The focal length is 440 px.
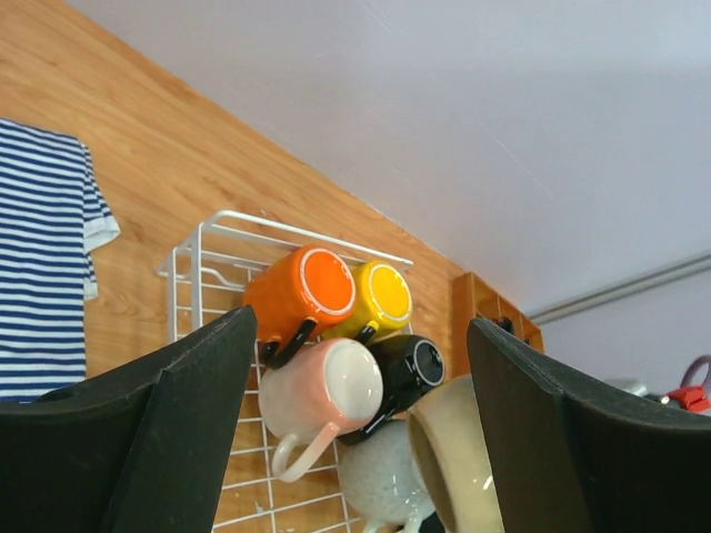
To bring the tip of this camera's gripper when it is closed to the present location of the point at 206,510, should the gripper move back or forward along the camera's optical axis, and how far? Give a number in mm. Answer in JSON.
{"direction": "back", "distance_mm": 40}

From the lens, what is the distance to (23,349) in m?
0.329

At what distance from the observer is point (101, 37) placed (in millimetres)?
502

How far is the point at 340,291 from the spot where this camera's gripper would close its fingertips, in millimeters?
276

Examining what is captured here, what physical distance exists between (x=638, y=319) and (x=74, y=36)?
3.415ft

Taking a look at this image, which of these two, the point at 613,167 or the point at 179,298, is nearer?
the point at 179,298

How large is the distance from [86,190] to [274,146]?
29.3 centimetres

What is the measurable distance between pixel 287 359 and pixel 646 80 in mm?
555

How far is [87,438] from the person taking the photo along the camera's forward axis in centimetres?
6.2

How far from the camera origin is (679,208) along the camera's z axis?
73.1 cm

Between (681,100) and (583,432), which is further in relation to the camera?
(681,100)

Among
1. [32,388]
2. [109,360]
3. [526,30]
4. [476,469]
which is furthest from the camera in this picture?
[526,30]

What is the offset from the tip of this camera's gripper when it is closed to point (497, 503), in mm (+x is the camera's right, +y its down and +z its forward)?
(79, 116, 99)

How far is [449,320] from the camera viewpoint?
79.0 cm

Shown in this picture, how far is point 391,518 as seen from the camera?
396mm

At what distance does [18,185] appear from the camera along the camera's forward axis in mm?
371

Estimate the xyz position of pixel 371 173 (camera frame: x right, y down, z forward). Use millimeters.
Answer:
(15, -154, 692)

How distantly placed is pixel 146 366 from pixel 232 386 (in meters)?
0.037

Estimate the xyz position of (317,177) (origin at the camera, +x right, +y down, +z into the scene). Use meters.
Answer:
(-0.071, -0.147, 0.683)

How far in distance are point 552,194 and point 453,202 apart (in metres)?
0.162

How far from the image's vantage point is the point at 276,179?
61.6 centimetres

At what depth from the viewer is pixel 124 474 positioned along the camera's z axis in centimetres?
7.2

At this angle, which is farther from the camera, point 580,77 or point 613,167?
point 613,167

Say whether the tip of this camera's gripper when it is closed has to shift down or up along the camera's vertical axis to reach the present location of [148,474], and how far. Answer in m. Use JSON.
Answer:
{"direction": "down", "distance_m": 0.019}

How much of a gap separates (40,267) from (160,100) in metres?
0.267

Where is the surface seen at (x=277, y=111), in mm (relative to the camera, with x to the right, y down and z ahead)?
(-118, -221, 601)

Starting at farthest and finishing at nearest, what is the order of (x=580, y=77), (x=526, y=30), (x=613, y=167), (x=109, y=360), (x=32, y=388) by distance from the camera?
(x=613, y=167), (x=580, y=77), (x=526, y=30), (x=109, y=360), (x=32, y=388)
